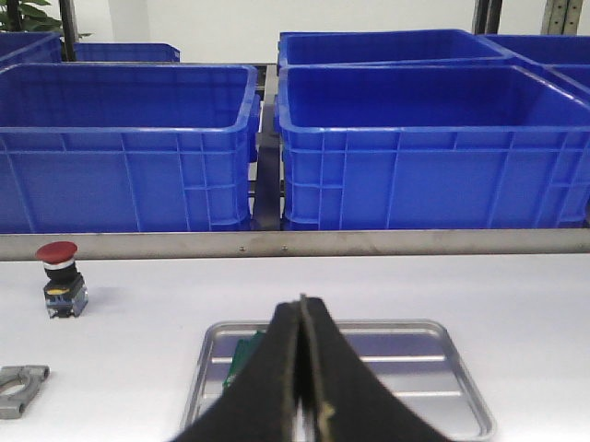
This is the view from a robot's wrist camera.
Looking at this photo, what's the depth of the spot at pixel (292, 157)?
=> Approx. 22.2 inches.
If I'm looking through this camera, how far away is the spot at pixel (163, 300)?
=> Approx. 20.3 inches.
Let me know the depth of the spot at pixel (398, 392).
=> Approx. 15.2 inches.
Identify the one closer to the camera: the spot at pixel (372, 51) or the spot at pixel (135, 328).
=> The spot at pixel (135, 328).
